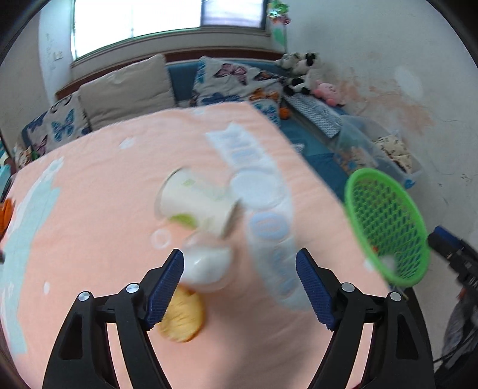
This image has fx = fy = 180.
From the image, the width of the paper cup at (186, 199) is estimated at 2.2 inches.
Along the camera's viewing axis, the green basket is 14.8 inches out.
